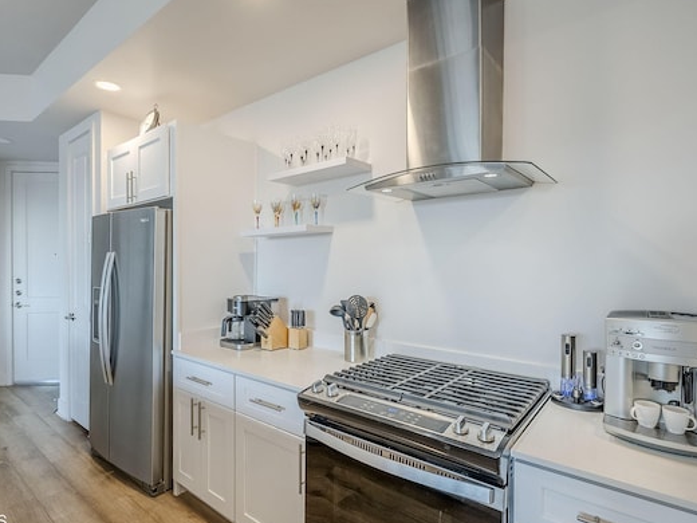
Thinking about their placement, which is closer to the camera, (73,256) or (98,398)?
(98,398)

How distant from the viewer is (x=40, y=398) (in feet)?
13.3

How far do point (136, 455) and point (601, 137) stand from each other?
2.94 meters

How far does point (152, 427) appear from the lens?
2314 millimetres

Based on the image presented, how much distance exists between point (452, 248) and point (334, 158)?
0.81 m

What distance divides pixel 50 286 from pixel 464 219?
16.1 ft

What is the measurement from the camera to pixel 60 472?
2.61 meters

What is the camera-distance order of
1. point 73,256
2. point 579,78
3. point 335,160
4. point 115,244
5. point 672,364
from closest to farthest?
point 672,364 → point 579,78 → point 335,160 → point 115,244 → point 73,256

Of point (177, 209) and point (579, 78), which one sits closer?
point (579, 78)

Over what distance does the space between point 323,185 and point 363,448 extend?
1577mm

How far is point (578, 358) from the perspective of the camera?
160cm

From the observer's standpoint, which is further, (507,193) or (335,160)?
(335,160)

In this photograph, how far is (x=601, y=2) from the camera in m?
1.57

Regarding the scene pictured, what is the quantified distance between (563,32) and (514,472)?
5.48ft

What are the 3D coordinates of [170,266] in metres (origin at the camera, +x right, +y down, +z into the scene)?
(-1.10, 0.03, 2.42)

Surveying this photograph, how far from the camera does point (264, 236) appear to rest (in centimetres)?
270

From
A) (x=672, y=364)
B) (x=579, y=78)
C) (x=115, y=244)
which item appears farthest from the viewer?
(x=115, y=244)

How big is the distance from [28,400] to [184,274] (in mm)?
3081

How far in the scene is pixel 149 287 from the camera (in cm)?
236

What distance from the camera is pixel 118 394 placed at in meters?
2.52

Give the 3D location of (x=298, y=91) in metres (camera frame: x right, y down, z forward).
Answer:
(-0.33, -1.12, 2.61)

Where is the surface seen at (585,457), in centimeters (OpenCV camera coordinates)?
(63, 53, 108)

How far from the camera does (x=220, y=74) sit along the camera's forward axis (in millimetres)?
2467
